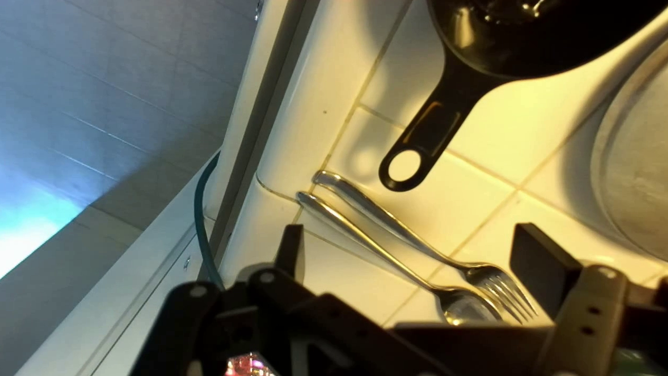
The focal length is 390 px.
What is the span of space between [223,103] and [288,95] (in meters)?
1.177

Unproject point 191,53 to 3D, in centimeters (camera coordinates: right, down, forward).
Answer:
(-45.6, -42.9, 124.3)

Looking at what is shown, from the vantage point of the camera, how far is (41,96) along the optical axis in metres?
1.483

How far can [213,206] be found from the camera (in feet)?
1.222

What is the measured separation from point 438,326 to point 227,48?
126.0cm

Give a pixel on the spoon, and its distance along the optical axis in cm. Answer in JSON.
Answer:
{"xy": [370, 243], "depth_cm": 27.4}

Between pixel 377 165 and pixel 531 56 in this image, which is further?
pixel 377 165

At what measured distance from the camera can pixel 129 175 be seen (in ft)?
5.333

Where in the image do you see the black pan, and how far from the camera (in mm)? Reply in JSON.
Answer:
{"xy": [517, 48], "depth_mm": 158}

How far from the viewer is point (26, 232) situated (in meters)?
2.034

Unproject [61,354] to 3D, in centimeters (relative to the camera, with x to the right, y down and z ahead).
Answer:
(-39.9, 24.3, 56.9)

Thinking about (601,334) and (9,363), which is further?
(9,363)

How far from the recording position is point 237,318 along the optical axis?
0.111 m

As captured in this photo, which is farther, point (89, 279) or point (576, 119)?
point (89, 279)

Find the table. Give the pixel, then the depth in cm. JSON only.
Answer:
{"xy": [504, 138], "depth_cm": 21.6}

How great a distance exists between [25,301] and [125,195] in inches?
20.47

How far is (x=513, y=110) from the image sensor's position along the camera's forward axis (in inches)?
8.13

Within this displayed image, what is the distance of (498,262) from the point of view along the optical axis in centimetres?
26.8

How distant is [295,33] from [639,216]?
0.751 ft

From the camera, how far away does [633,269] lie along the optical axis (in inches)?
9.70
